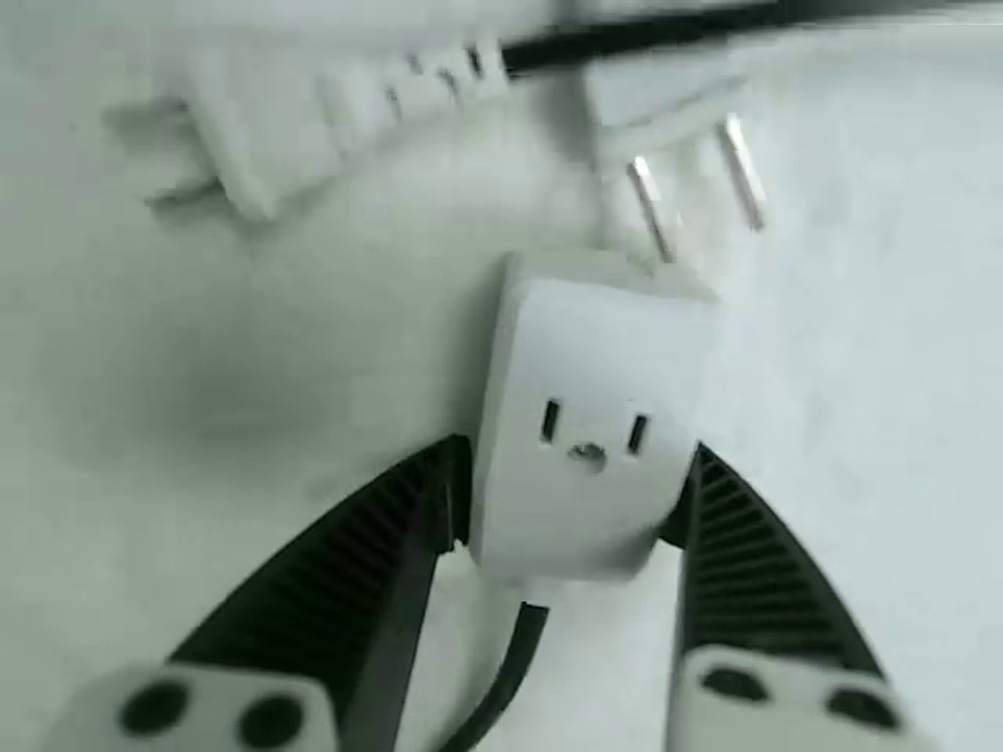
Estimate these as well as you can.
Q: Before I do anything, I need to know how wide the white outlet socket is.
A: 3.2 centimetres
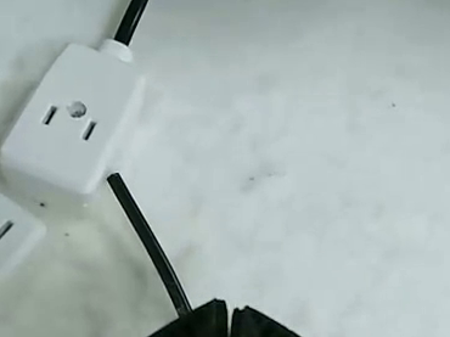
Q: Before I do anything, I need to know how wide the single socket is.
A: 3.1 centimetres
